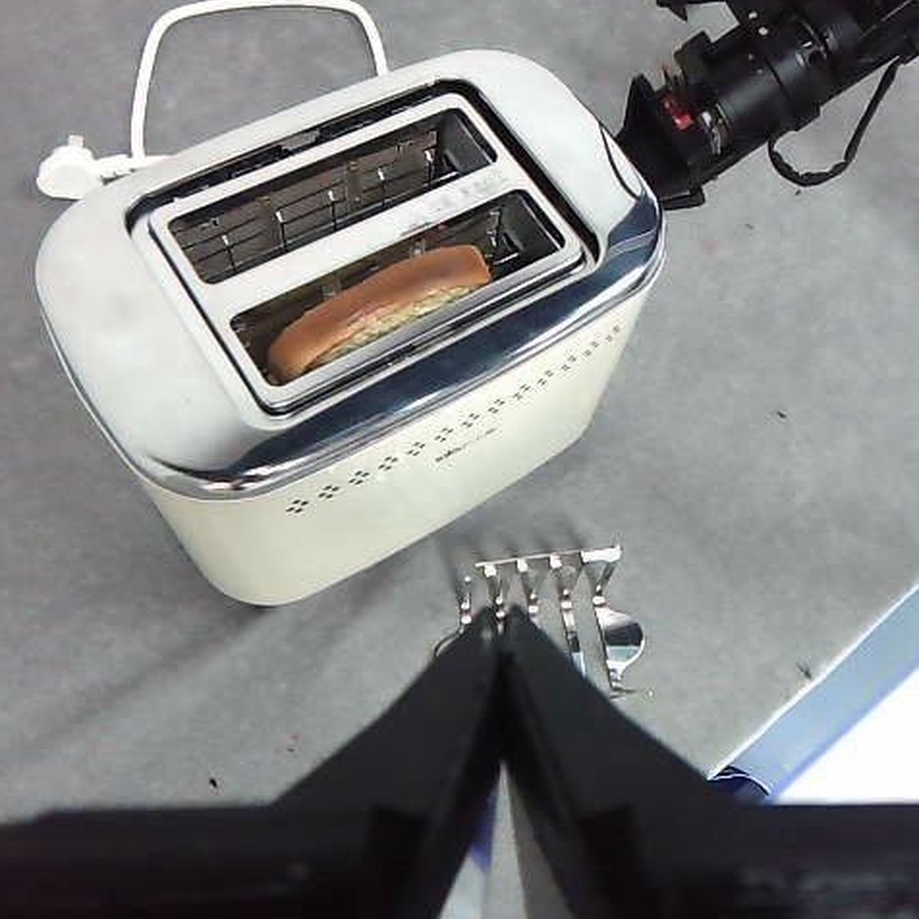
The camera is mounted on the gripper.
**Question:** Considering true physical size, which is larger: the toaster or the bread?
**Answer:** toaster

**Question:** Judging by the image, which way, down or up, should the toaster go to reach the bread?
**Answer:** up

